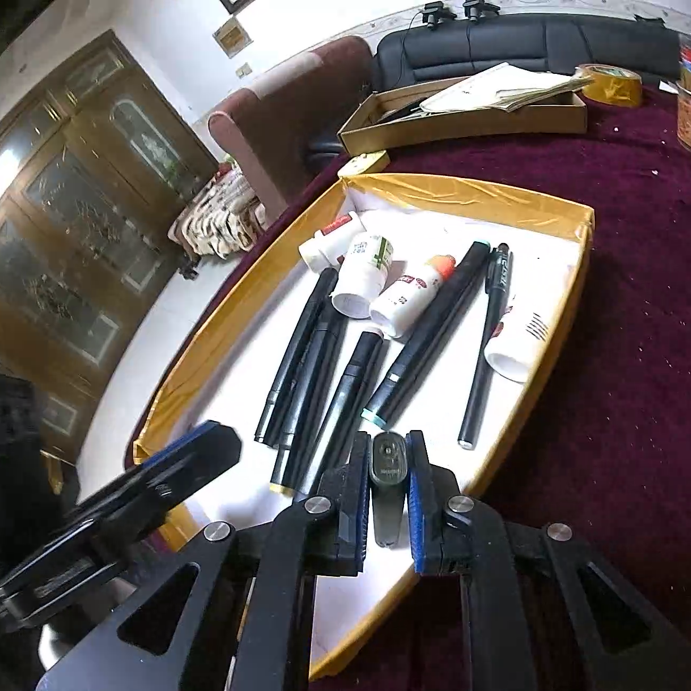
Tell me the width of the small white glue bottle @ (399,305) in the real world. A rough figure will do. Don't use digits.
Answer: twenty-four millimetres
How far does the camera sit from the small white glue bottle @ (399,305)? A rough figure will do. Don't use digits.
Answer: one hundred eighty-eight millimetres
